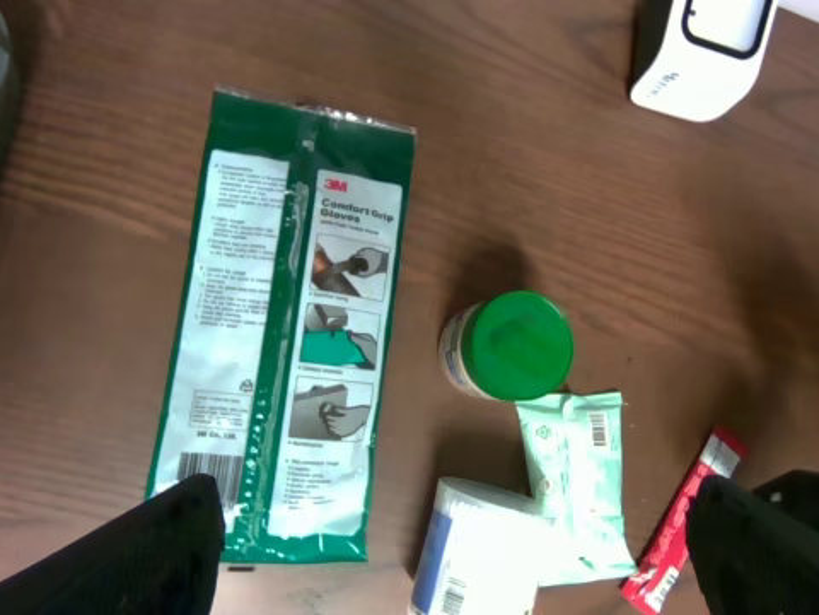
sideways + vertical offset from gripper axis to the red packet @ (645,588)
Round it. right by 6 in; down by 12 in
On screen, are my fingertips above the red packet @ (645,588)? yes
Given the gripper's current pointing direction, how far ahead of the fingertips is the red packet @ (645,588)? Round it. 8 in
